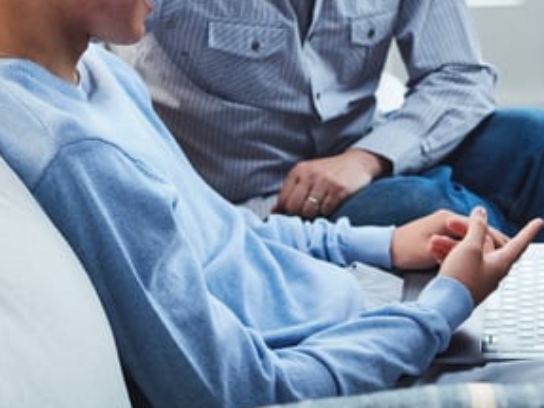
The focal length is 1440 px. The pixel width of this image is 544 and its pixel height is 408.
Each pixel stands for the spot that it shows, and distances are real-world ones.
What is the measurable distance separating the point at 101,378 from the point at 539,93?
3502mm

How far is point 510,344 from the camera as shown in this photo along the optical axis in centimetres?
152

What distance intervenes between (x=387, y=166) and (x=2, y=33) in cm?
92

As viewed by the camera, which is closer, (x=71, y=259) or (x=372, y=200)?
(x=71, y=259)

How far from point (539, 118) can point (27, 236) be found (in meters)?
1.28

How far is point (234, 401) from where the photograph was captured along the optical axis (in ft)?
4.03

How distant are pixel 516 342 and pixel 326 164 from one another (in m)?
0.61

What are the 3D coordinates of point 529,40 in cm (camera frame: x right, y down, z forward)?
(77, -49, 429)

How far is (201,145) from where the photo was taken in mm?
2140

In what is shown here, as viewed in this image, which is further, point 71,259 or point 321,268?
point 321,268

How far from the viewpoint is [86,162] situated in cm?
120

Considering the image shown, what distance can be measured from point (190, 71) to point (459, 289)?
812 mm

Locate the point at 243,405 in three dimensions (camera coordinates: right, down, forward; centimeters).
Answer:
(-2, 17, 124)

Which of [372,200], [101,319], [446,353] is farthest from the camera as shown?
[372,200]

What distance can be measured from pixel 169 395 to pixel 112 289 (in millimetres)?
104

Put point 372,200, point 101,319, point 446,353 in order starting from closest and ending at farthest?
point 101,319 → point 446,353 → point 372,200

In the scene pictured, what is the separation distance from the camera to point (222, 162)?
2139mm

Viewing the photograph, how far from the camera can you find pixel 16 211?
3.51ft

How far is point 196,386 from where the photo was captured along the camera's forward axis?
122cm

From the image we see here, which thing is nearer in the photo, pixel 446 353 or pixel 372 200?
pixel 446 353

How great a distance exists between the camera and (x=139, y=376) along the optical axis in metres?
1.23

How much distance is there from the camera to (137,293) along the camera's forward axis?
119 centimetres

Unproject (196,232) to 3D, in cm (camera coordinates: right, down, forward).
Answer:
(-8, 3, 146)
